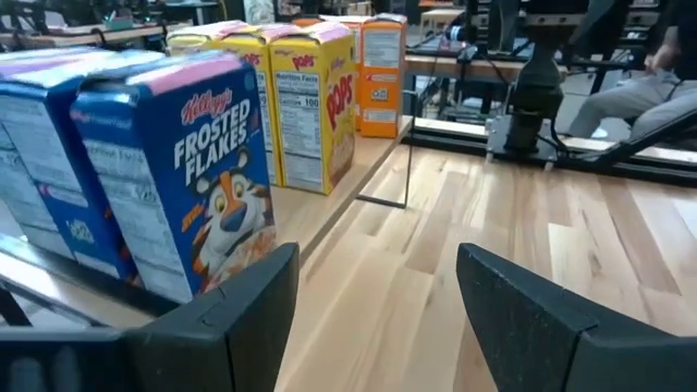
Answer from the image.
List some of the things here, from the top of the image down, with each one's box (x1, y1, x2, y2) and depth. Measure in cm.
- orange cereal box: [358, 13, 407, 138]; 35.5 cm
- yellow cereal box: [167, 21, 250, 56]; 27.1 cm
- yellow cereal box: [271, 22, 356, 194]; 24.9 cm
- wooden shelf: [0, 23, 191, 48]; 266.4 cm
- yellow cereal box: [212, 24, 301, 186]; 25.5 cm
- blue cereal box: [0, 47, 109, 258]; 19.1 cm
- blue cereal box: [0, 51, 162, 281]; 14.8 cm
- blue cereal box: [71, 52, 276, 303]; 14.8 cm

